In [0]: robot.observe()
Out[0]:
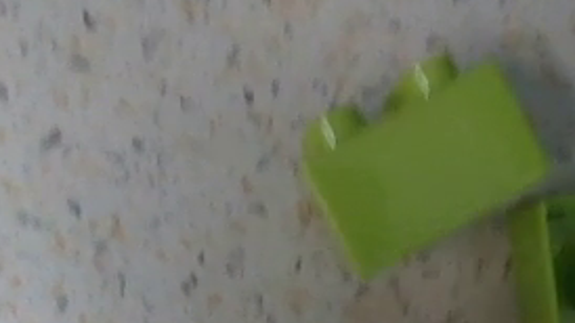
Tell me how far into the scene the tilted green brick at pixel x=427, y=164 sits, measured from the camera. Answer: Approx. 117 millimetres.
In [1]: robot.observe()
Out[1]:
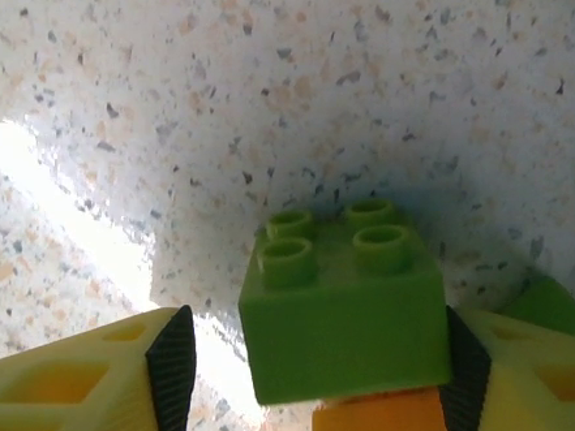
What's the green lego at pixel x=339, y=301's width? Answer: Approx. 31 millimetres.
